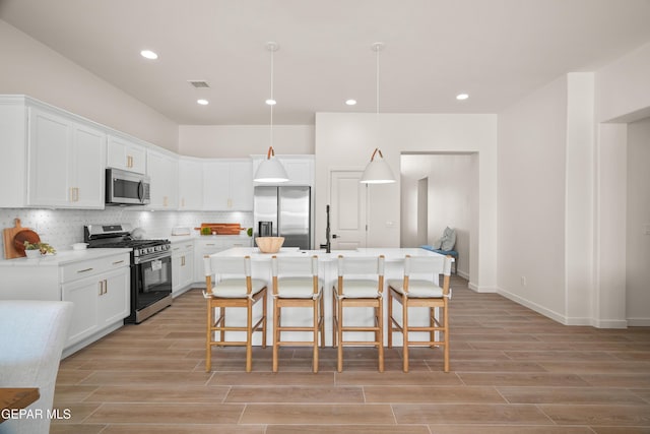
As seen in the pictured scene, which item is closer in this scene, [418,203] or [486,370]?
[486,370]

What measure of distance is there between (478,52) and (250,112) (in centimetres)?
357

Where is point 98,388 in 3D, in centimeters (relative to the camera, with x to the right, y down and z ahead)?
(-173, 131, 259)

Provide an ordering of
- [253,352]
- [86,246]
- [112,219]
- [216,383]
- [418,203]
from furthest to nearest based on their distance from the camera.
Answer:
1. [418,203]
2. [112,219]
3. [86,246]
4. [253,352]
5. [216,383]

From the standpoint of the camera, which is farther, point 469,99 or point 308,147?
point 308,147

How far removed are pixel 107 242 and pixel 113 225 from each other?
0.29 m

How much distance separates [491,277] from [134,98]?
633 cm

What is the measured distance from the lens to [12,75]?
323 cm

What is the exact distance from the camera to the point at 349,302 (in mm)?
2885

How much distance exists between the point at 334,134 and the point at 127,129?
313 centimetres

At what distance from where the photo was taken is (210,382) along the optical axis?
2.69 meters

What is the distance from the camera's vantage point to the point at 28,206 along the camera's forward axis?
300 cm

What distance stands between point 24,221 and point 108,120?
5.86 ft

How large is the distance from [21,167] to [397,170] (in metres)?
4.71

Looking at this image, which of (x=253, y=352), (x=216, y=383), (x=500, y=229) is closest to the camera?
(x=216, y=383)

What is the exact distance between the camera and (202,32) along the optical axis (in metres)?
3.21

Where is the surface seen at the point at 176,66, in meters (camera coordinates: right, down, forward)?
(-1.73, -1.75, 3.96)

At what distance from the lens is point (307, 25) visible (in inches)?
123

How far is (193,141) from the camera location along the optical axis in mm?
6625

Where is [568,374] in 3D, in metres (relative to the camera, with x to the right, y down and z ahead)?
(2.01, 1.30, 2.81)

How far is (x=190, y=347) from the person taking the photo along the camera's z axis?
3400 mm

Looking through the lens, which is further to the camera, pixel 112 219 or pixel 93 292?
pixel 112 219

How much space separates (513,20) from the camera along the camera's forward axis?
9.88 feet
